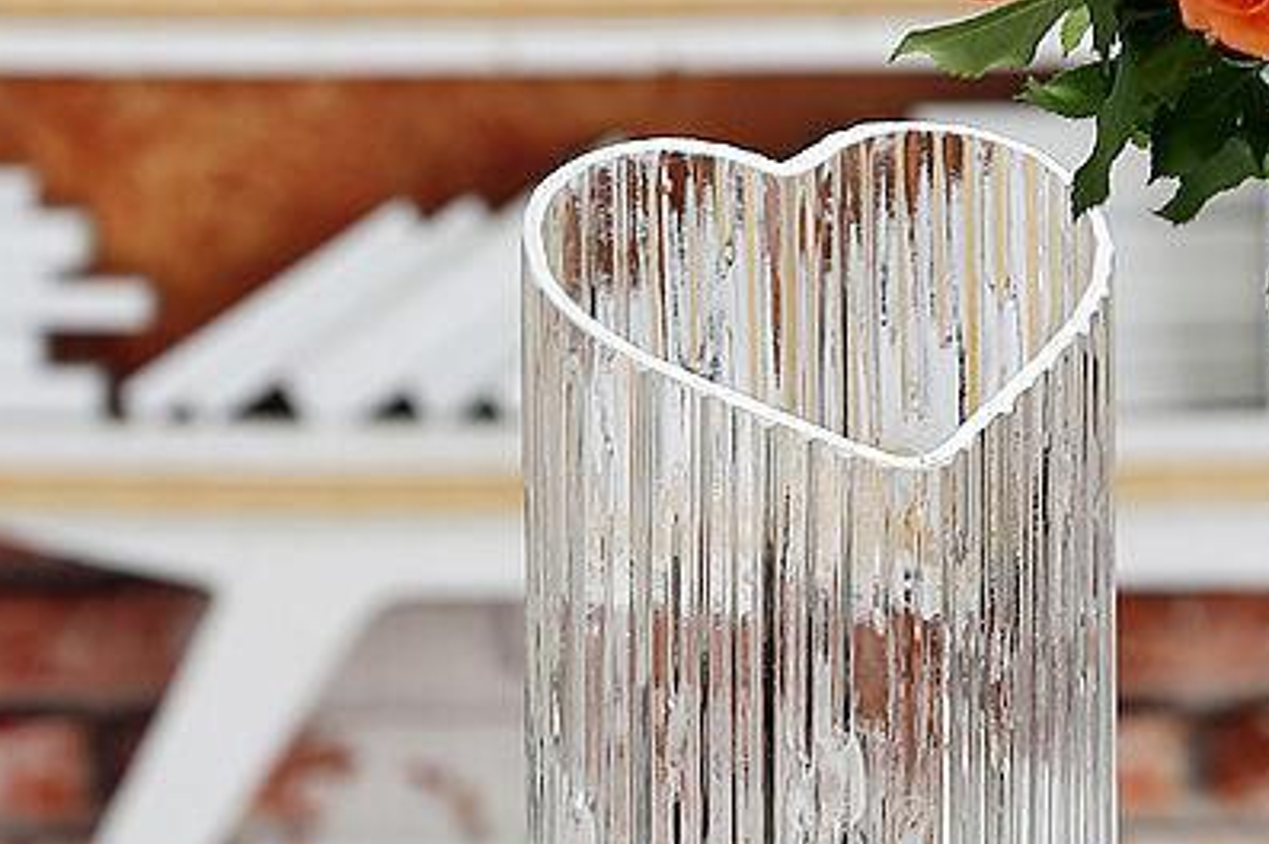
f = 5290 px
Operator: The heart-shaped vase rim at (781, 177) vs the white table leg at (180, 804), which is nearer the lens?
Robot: It's the heart-shaped vase rim.
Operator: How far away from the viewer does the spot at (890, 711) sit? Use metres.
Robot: 1.008 m.
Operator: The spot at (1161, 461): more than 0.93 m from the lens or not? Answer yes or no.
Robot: yes
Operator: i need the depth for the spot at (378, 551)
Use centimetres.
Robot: That's 215.6 cm.
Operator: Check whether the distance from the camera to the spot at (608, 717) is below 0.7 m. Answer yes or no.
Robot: no
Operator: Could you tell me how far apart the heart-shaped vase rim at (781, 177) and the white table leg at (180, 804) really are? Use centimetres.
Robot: 120.5 cm
